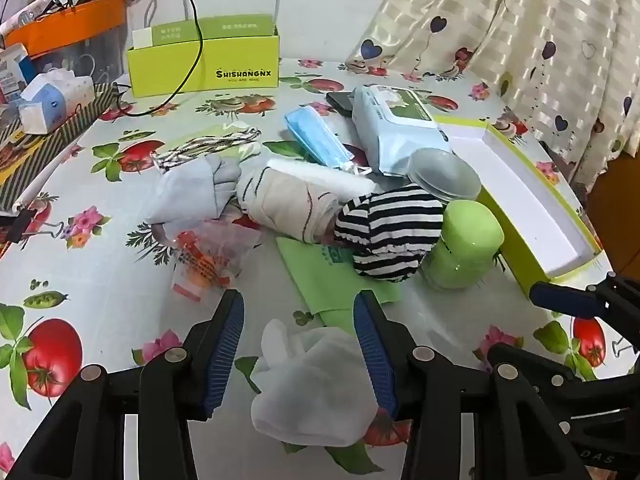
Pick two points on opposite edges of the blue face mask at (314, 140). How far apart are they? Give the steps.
Physical size: about 3.5 cm
Edges: (304, 149), (329, 128)
Size in the image = sqrt((329 - 304)^2 + (149 - 128)^2) = 33 px
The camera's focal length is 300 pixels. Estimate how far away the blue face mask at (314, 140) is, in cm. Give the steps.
Distance from the camera = focal length * physical size / size in the image = 300 * 3.5 / 33 = 31.8 cm
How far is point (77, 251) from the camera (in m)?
0.22
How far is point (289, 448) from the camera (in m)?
0.14
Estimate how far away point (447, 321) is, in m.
0.20
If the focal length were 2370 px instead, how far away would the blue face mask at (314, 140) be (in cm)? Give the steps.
Distance from the camera = focal length * physical size / size in the image = 2370 * 3.5 / 33 = 251.4 cm
